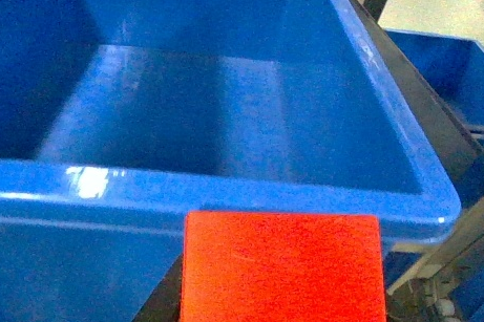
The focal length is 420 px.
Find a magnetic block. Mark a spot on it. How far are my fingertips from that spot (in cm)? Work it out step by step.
Where the fingertips would meet: pixel (266, 272), depth ≈ 10.1 cm
Magnetic block: pixel (279, 314), depth ≈ 7.0 cm
Forward = object depth − fingertip depth = 7.0 − 10.1 = -3.1 cm
Right of the fingertips ≈ -0.1 cm
Down from the fingertips ≈ 0.0 cm
Total distance = √(forward² + right² + down²) = √((-3.1)² + (-0.1)² + 0.0²) = 3.1 cm
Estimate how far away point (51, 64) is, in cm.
55.8
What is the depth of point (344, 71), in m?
0.32
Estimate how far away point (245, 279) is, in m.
0.07
